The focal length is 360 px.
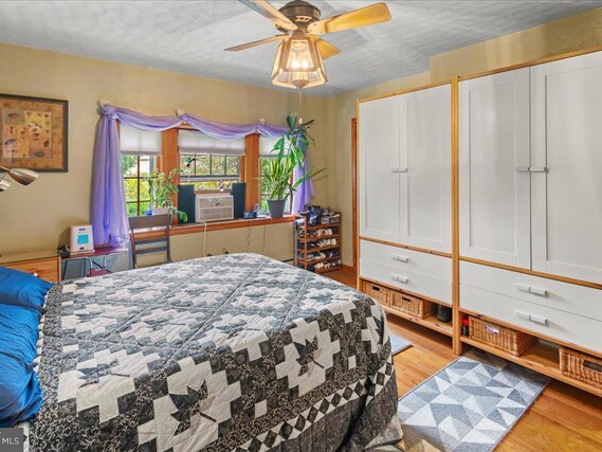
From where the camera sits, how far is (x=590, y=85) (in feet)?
7.09

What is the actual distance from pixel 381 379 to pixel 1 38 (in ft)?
12.8

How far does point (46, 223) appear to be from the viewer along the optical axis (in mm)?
3361

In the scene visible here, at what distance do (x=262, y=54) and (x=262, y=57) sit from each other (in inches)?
3.7

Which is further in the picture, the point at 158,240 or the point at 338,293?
the point at 158,240

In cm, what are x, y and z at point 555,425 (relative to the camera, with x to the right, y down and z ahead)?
(146, 114, 214)

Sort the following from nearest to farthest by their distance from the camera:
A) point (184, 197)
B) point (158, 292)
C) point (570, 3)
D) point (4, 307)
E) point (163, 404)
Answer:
1. point (163, 404)
2. point (4, 307)
3. point (158, 292)
4. point (570, 3)
5. point (184, 197)

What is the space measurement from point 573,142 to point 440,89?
1032mm

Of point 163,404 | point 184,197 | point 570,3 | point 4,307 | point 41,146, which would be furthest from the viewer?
point 184,197

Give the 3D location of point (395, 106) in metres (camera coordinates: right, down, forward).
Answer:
(0.83, -1.06, 3.26)

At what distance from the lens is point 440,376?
8.59 feet

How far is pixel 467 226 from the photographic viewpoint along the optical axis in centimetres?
281

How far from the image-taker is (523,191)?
8.16 ft

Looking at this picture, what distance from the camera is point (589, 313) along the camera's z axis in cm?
223

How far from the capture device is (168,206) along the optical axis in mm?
4107

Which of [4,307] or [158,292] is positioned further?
[158,292]

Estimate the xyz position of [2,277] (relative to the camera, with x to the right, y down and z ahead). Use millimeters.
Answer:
(-1630, 283, 1932)

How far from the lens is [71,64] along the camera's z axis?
11.1 ft

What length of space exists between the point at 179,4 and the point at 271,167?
8.79ft

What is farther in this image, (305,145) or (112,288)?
(305,145)

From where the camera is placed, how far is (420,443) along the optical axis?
78.0 inches

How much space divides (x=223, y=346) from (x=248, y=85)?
389 centimetres

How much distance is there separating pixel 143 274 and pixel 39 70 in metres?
2.28
